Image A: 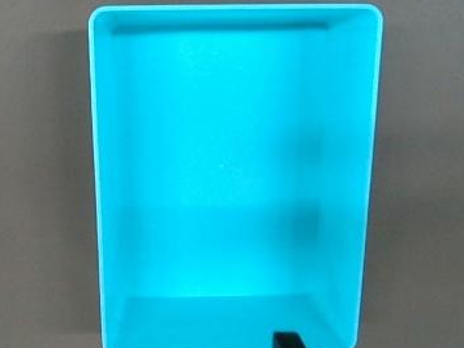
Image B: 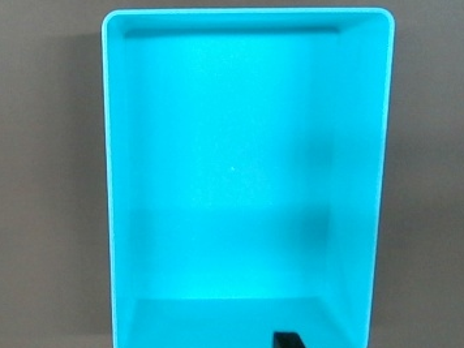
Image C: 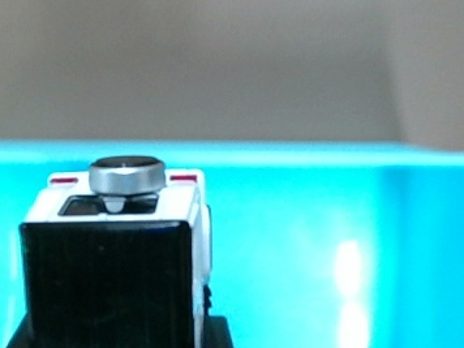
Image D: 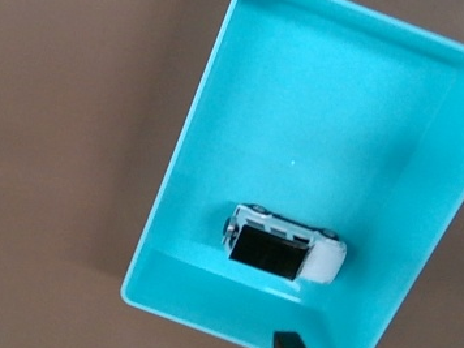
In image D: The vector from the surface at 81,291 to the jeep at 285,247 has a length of 23 cm.
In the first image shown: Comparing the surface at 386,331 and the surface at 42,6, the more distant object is the surface at 386,331.
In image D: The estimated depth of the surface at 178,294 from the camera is 47 cm.
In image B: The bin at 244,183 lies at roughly 52 cm from the camera.
